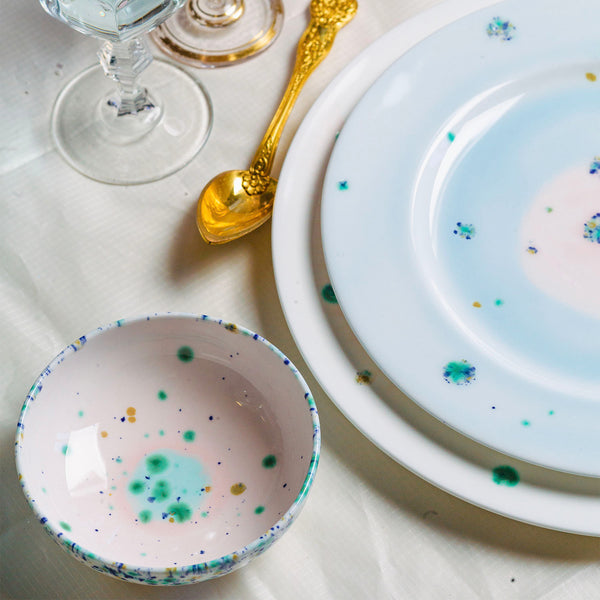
Operator: How wide must the gripper open to fit around the small ceramic bowl located at column 169, row 449 in mm?
Robot: 127
Operator: Find the true width of the bowl rim located at column 189, row 566. Use mm.
Robot: 113
Operator: Find the distance between the bowl rim located at column 189, row 566 and the camera. Use mm.
Robot: 521
Operator: teleop here, will the glass stem located at column 127, row 75 fit between the pads at 32 millimeters open? Reply YES or NO.
Robot: YES
Operator: The glass foot located at column 128, row 132 less wide than 140 millimeters? Reply YES or NO.
Robot: YES
